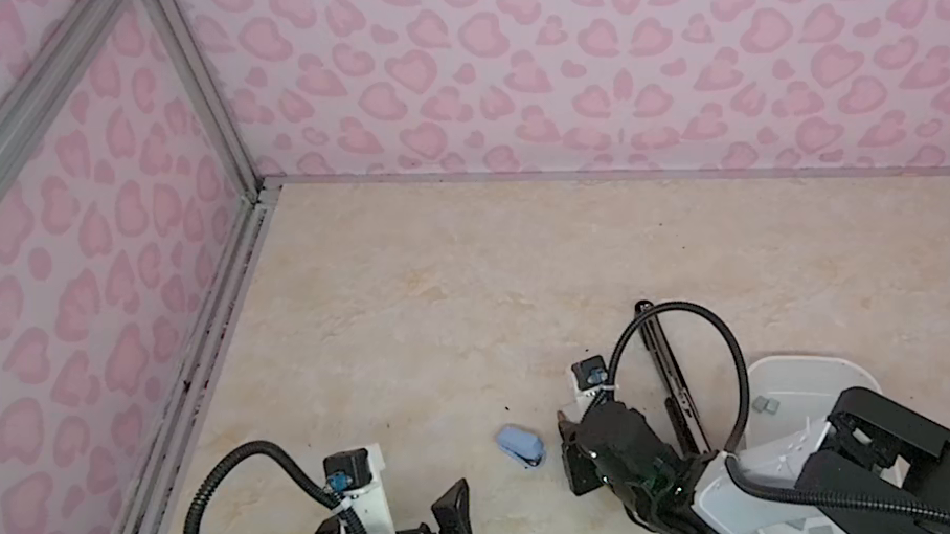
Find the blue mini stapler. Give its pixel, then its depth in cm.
(527, 448), 91.5 cm
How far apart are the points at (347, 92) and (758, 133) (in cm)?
62.1
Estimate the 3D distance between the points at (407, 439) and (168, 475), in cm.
28.9
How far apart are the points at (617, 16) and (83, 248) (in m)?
0.709
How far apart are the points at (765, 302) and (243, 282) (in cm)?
74.8
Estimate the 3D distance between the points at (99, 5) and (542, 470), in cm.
72.2
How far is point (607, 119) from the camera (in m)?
1.186
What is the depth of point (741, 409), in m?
0.739
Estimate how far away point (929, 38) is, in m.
1.085
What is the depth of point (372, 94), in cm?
114.6
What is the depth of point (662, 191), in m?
1.216
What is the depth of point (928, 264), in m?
1.127
